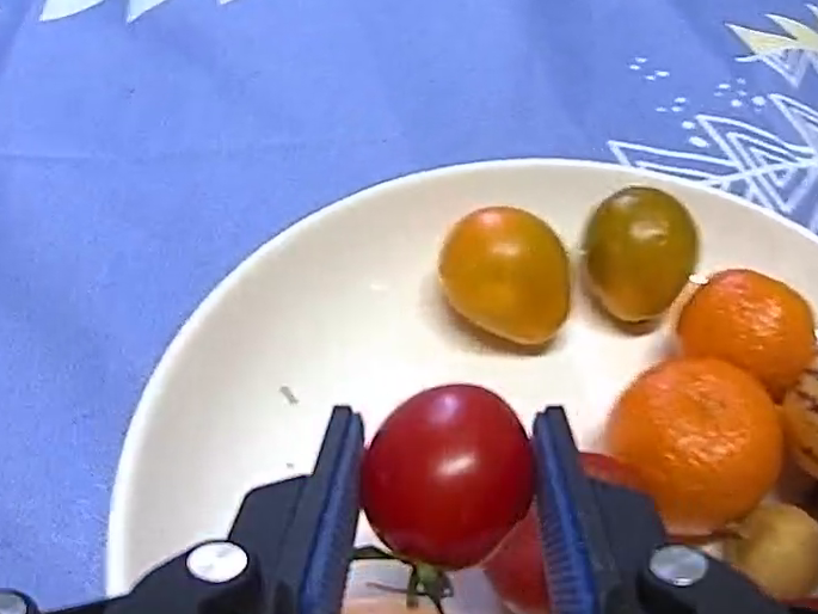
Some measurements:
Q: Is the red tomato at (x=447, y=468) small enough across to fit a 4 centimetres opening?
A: yes
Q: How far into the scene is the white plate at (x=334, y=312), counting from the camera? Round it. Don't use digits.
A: twenty-one centimetres
